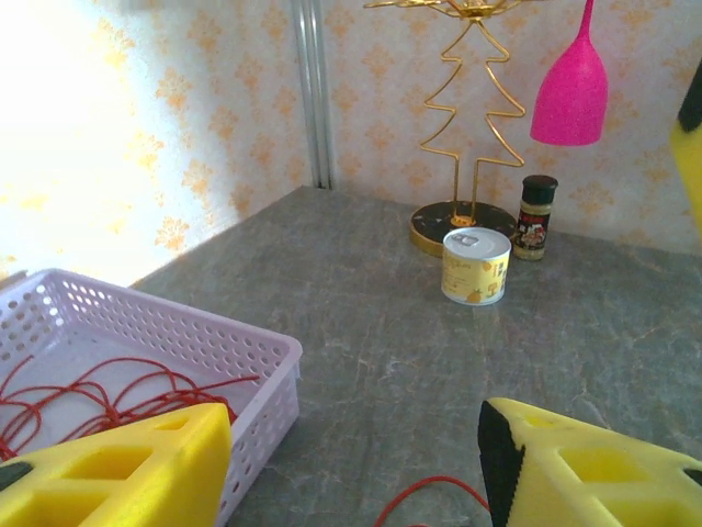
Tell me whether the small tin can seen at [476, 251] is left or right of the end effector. Right.
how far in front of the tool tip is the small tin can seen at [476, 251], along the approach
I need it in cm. Roughly 36.7 cm.
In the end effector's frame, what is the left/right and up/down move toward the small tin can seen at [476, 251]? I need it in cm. Right: 13.8 cm and down: 12.3 cm.
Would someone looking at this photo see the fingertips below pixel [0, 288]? Yes.
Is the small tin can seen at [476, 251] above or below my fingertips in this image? Above.
